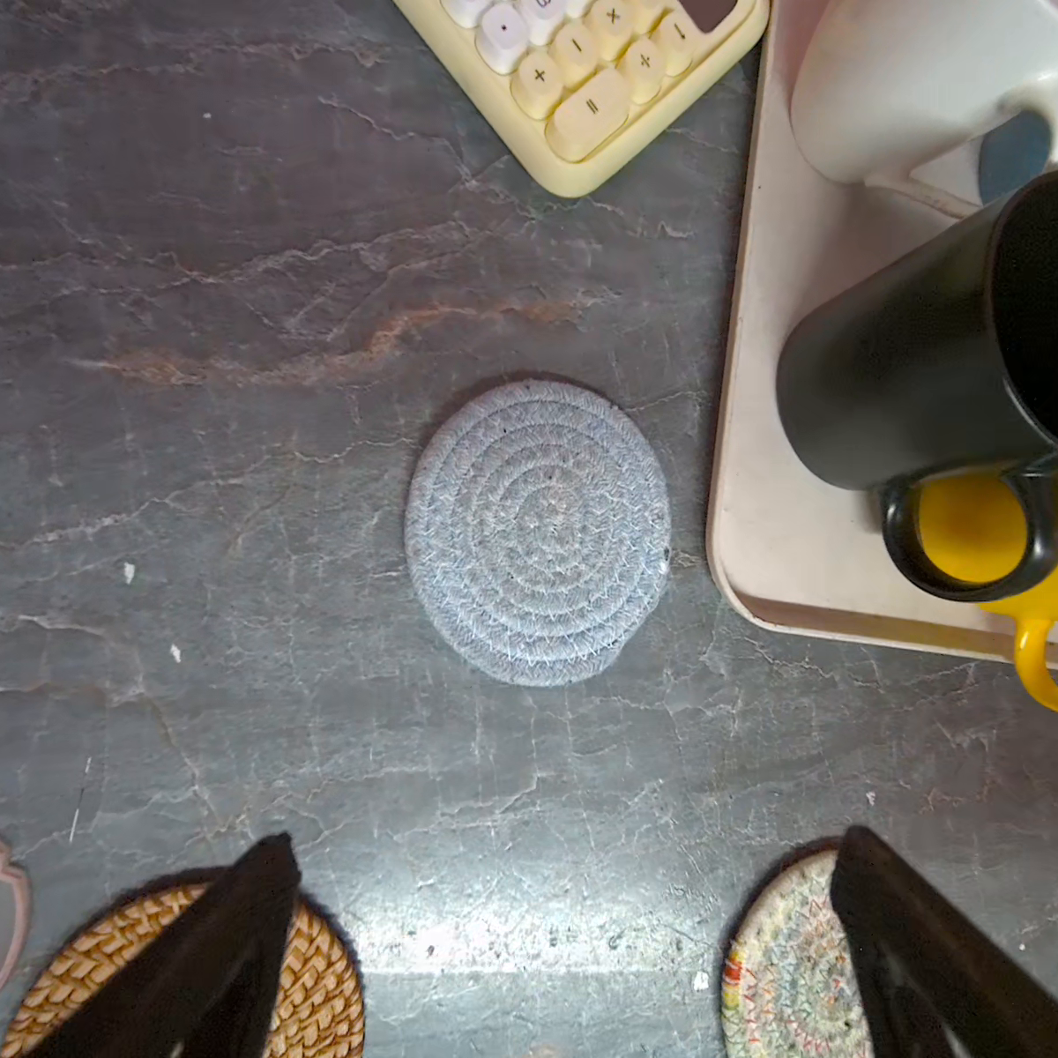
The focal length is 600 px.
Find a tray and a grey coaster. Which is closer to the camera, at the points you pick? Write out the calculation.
Tray: at (797, 556), depth ≈ 25.9 cm
Grey coaster: at (539, 519), depth ≈ 22.9 cm
Compare the depths: 22.9 < 25.9
Answer: grey coaster
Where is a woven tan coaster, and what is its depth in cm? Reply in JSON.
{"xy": [321, 1008], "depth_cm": 20.3}
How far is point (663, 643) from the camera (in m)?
0.246
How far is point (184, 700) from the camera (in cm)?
20.2
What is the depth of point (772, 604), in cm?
25.5
